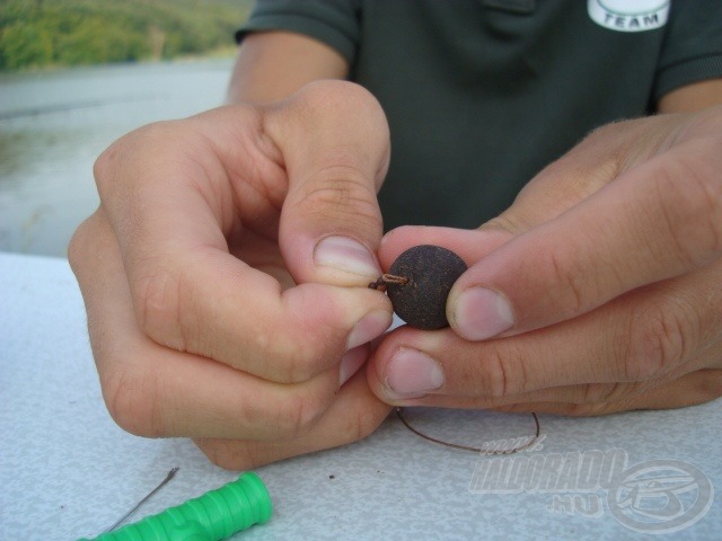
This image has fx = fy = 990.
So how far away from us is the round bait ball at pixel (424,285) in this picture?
Looks like 8.9 inches.
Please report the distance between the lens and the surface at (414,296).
It's 8.9 inches away.
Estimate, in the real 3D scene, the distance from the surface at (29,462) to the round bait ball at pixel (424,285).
Estimated: 4.1 inches.
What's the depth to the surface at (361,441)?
About 9.6 inches from the camera.
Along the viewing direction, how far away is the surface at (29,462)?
It's about 9.3 inches away.
